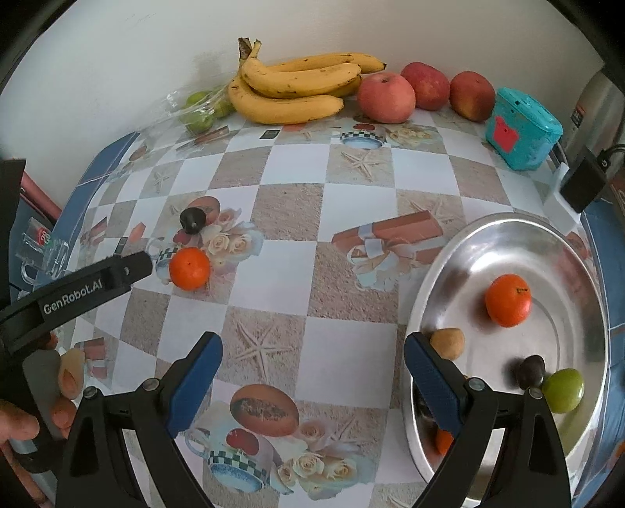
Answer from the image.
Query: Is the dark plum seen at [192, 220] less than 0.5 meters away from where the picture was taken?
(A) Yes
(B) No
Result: A
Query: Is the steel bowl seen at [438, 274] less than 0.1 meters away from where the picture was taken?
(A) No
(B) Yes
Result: A
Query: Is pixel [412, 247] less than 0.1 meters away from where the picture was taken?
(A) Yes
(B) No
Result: B
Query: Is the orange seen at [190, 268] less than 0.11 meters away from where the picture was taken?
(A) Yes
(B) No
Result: B
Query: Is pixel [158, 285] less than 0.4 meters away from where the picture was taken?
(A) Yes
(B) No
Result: A
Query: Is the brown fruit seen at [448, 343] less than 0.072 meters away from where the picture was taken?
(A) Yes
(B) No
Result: B
